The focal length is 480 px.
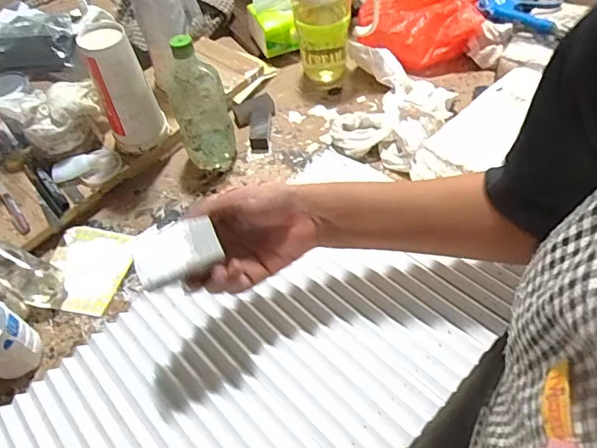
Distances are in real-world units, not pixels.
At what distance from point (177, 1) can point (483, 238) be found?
58.6cm

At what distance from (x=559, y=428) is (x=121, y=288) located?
531 millimetres

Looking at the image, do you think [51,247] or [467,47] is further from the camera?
[467,47]

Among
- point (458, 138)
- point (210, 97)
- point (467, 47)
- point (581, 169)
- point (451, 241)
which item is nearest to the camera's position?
point (581, 169)

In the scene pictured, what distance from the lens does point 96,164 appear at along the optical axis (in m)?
0.70

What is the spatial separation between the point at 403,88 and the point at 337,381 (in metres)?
0.50

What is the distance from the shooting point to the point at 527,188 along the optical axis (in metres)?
0.35

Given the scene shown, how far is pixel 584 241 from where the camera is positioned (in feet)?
0.77

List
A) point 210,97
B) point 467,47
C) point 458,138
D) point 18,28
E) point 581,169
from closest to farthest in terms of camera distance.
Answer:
point 581,169 < point 458,138 < point 210,97 < point 467,47 < point 18,28

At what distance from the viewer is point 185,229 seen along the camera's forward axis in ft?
1.31

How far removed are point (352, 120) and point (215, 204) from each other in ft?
1.26

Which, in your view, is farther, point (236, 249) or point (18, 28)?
point (18, 28)

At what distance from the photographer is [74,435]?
41.9 cm

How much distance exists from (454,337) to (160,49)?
0.61m

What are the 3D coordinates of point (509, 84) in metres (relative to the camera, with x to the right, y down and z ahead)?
(0.277, -0.184, 0.631)

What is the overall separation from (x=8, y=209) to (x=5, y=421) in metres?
0.34

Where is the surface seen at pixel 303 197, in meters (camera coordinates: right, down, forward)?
(0.004, -0.023, 0.418)

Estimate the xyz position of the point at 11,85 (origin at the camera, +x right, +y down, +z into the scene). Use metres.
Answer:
(-0.423, -0.203, 0.705)

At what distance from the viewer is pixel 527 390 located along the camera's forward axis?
10.59 inches

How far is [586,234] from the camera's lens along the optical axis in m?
0.24

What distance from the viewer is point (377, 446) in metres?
0.38

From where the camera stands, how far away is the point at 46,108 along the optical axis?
0.69 m
